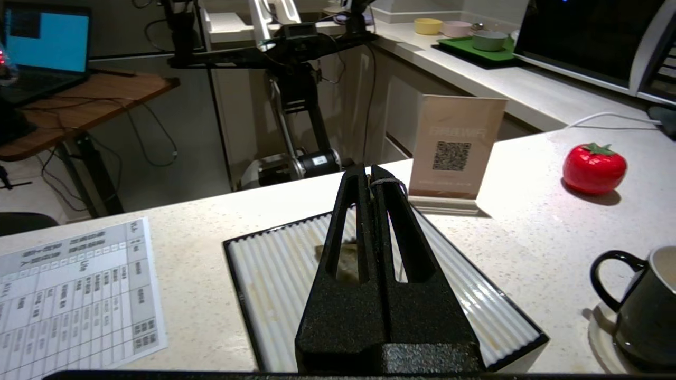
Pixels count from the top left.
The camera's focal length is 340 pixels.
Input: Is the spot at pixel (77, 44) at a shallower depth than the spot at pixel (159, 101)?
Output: yep
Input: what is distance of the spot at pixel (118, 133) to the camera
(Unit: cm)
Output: 152.2 cm
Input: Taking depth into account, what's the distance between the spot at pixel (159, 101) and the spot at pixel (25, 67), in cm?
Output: 50.5 cm
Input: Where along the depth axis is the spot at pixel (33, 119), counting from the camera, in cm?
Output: 80.1 cm
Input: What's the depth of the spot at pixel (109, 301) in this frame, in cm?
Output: 35.5 cm
